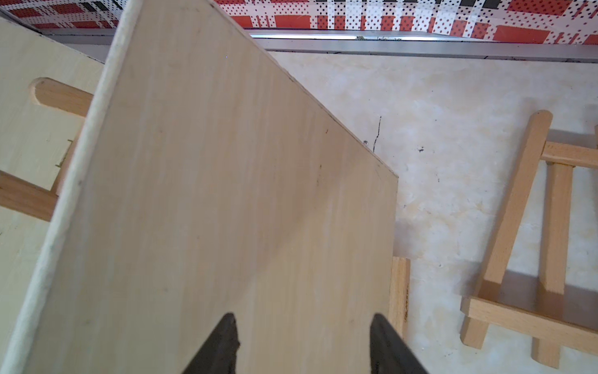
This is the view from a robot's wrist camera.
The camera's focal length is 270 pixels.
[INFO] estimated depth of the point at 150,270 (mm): 103
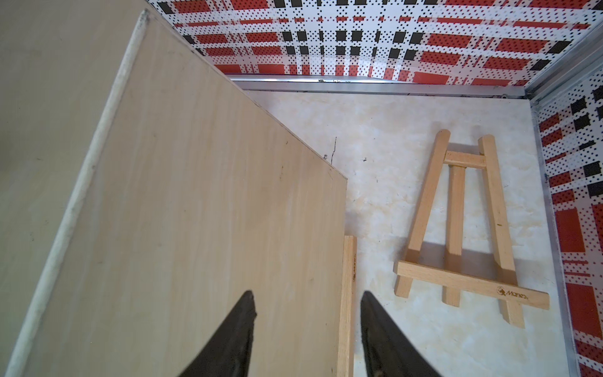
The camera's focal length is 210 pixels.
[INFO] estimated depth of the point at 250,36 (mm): 449
